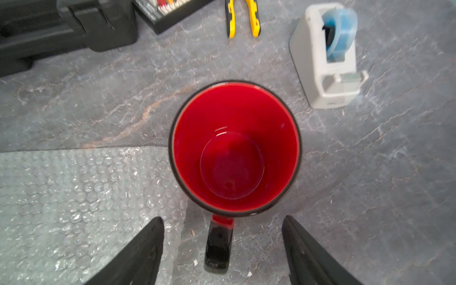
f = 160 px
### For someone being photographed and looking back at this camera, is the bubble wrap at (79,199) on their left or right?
right

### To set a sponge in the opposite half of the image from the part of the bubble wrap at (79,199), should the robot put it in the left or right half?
right

